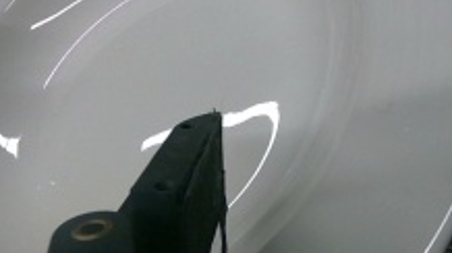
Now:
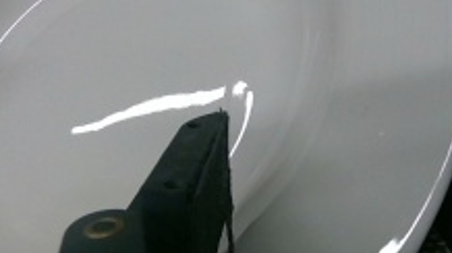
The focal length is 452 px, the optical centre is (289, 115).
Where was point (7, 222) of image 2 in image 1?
hidden
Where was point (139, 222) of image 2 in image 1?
on the gripper
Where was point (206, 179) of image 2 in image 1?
on the gripper
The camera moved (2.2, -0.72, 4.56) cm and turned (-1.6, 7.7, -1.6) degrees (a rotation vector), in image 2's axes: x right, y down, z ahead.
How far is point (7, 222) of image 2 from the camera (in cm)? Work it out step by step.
Match in image 1: hidden, so can't triangulate
Depth by eye ≈ 12.5 cm
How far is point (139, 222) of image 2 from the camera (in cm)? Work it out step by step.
Match in image 1: it moves with the camera, so can't triangulate
Depth by eye ≈ 6.6 cm
